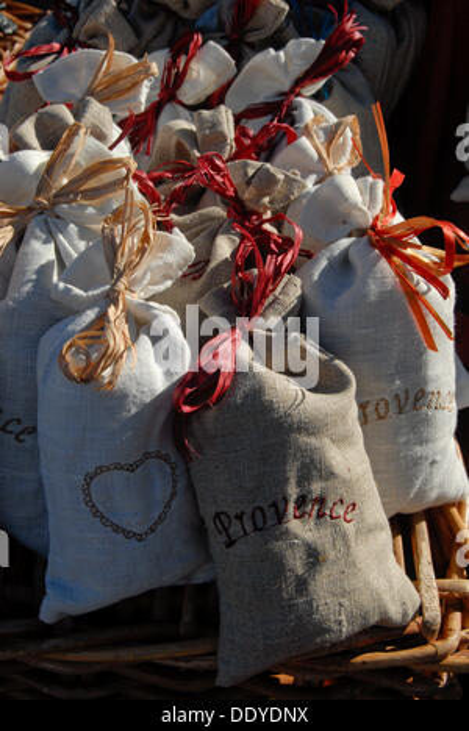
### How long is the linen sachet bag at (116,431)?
5.4 in.

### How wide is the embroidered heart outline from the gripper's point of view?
1.2 in.

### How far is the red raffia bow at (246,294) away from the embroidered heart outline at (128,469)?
2.9 in.

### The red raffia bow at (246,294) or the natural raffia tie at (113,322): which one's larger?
The red raffia bow.

